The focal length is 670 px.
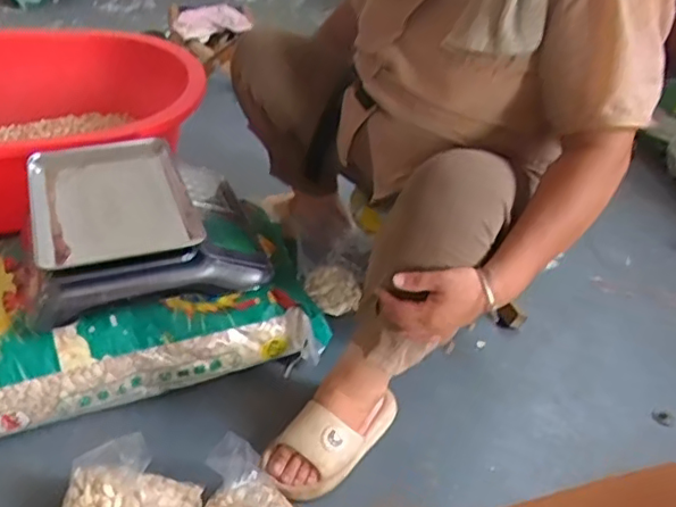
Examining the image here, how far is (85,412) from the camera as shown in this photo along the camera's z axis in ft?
3.15

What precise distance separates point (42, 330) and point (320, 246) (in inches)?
22.09

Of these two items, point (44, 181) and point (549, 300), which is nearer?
point (44, 181)

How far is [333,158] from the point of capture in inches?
47.75

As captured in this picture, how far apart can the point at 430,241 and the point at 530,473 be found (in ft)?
1.39

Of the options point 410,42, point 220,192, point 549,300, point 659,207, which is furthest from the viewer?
point 659,207

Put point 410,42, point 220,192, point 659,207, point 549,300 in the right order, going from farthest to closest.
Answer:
point 659,207, point 549,300, point 220,192, point 410,42

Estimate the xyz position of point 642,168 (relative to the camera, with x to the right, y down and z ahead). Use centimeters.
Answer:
(73.1, -20.4, 165.7)

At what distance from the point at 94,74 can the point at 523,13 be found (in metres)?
1.13

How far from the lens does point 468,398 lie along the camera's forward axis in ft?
3.52

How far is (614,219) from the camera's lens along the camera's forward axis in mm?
1453

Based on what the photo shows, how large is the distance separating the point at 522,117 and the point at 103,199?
631 millimetres

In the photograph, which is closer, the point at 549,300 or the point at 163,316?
the point at 163,316

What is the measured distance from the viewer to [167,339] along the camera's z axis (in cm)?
98.2

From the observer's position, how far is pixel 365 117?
3.354ft

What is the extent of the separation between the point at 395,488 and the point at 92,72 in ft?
3.98

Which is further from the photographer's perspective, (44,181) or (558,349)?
(558,349)

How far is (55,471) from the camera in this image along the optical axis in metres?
0.90

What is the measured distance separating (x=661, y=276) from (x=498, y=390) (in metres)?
0.51

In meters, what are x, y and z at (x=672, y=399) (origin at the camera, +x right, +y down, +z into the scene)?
(0.549, 0.241, 1.139)

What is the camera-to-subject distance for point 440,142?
0.94 meters

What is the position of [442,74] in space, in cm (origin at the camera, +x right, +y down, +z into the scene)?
(13.7, -23.7, 89.2)

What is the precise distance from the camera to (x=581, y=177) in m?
0.83
